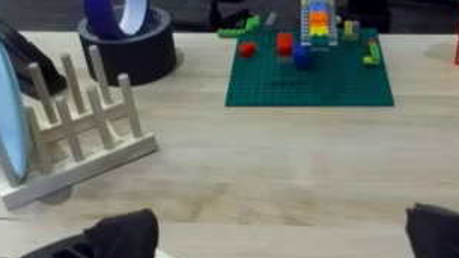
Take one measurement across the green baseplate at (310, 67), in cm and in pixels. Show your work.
Physical size ~ 15.8 cm
Opposite edges: (232, 67), (384, 67)
Size in the image = 384 - 232 = 152 px
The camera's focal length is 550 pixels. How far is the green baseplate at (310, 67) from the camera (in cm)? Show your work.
Depth = focal length * physical size / size in the image = 550 * 15.8 / 152 = 57.2 cm
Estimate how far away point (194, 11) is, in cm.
230.9
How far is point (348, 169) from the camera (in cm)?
45.0
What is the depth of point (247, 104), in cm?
52.5
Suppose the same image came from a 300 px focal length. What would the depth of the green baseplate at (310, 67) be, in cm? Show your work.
Depth = focal length * physical size / size in the image = 300 * 15.8 / 152 = 31.2 cm
